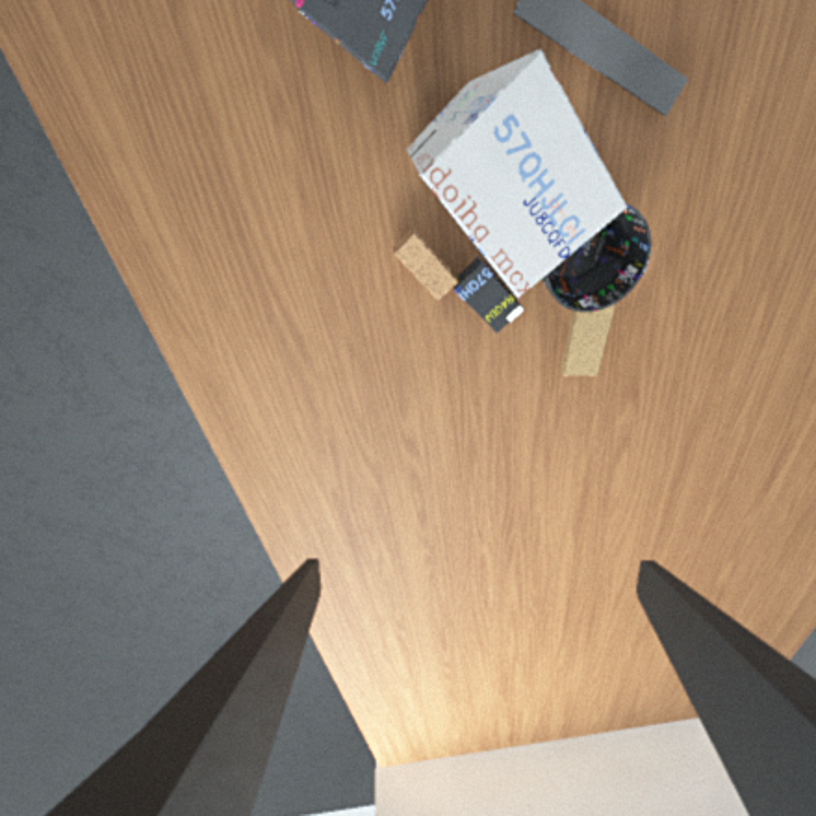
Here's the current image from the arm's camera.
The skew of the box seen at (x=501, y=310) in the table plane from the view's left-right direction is 44°.
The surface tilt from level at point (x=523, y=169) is 0°.
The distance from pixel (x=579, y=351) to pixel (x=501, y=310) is 0.09 m.
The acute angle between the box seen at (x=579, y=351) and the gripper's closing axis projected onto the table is 89°.
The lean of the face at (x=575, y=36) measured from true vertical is 90°.
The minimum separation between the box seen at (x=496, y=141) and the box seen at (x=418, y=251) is 0.03 m.
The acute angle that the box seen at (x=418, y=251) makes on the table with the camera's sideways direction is 46°.
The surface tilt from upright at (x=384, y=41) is 90°.
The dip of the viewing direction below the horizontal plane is 57°.
